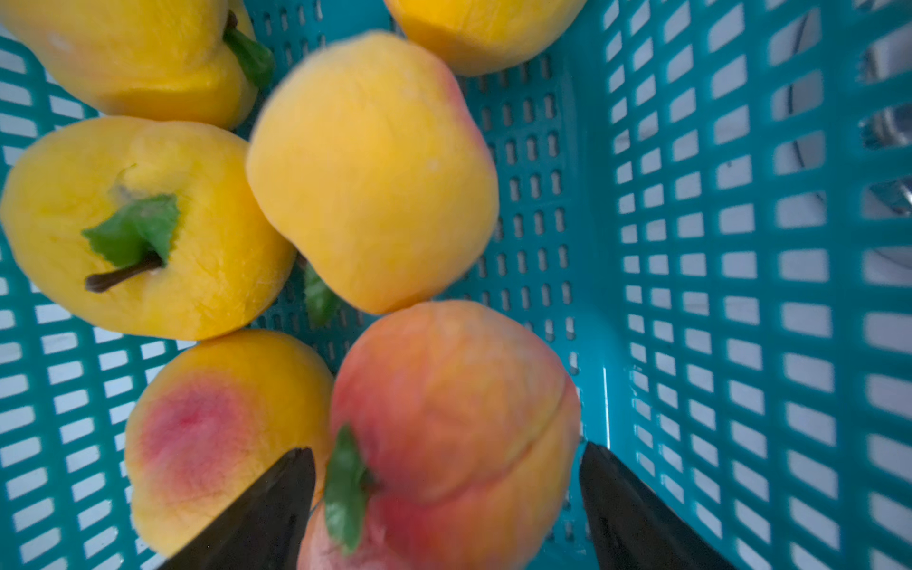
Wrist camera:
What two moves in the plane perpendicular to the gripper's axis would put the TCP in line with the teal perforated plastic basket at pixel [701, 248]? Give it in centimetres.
7.6 centimetres to the right and 5.4 centimetres up.
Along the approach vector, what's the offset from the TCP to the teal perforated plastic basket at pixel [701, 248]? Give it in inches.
~1.1 inches.
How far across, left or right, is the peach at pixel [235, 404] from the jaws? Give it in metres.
0.073 metres to the left.
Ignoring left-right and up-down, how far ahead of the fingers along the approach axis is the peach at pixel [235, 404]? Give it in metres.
~0.017 metres.
